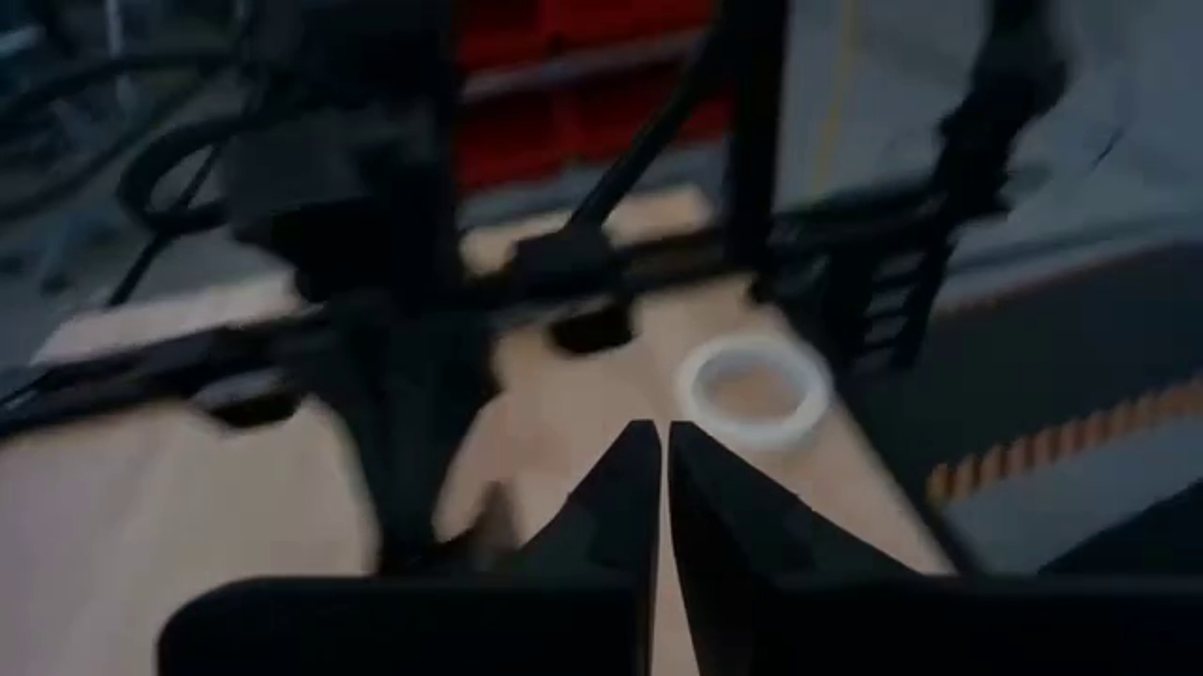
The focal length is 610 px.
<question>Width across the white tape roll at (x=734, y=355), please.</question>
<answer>11.6 cm</answer>
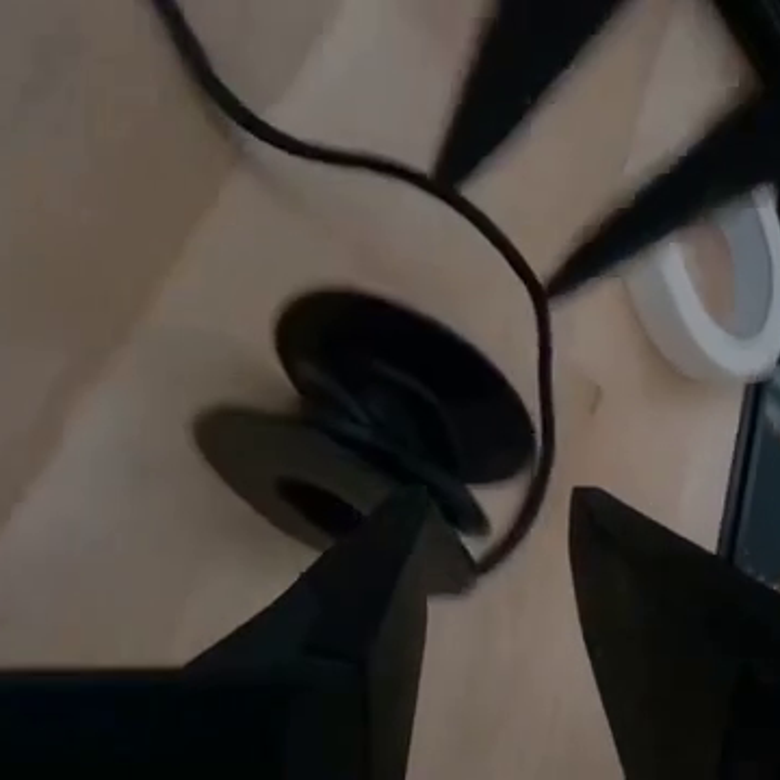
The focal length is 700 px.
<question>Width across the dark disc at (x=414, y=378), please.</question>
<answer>2.6 cm</answer>
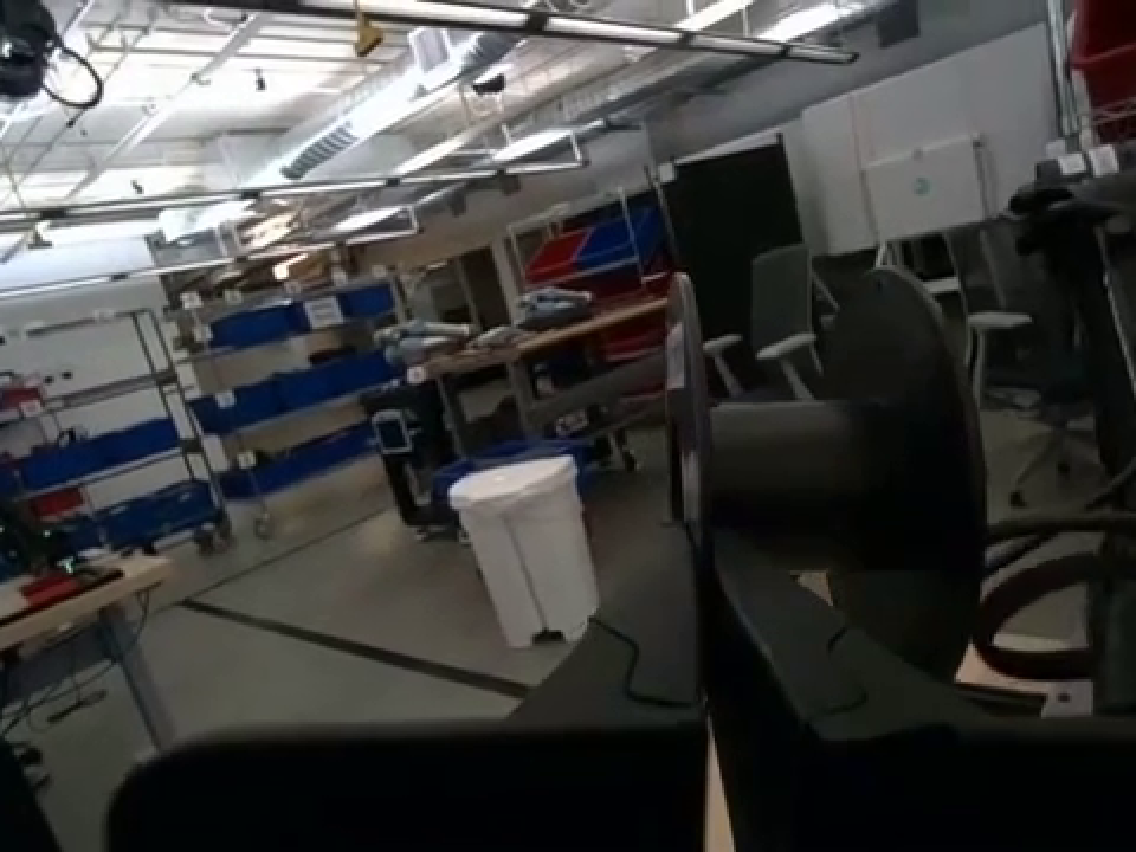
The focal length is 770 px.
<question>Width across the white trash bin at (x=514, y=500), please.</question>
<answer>37.8 cm</answer>
